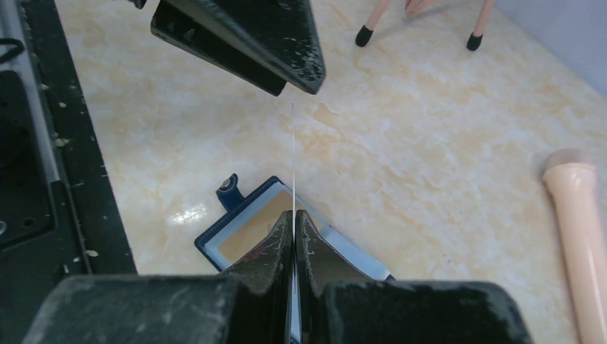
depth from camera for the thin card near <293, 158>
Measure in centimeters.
34.1 centimeters
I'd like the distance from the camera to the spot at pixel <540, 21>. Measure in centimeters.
54.0 centimeters
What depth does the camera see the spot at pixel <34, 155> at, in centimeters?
28.8 centimeters
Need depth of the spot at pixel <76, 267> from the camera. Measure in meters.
0.252 meters
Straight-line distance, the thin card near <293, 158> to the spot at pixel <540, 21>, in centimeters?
53.7 centimeters
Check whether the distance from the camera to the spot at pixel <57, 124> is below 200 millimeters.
no
